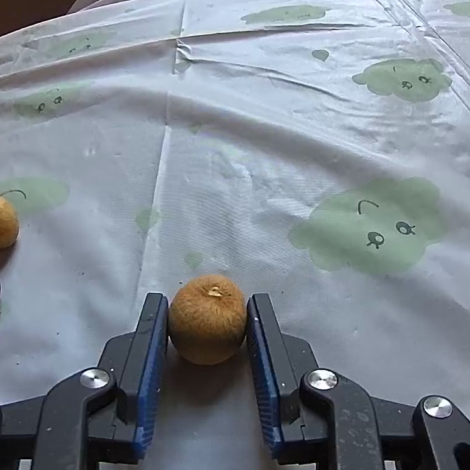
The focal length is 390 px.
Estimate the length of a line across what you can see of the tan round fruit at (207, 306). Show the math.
Actual span: about 2.8 cm
Edges: (207, 275), (207, 365)
Apparent span = 365 - 275 = 90 px
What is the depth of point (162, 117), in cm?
21.2
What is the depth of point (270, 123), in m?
0.191
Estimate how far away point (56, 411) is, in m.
0.065
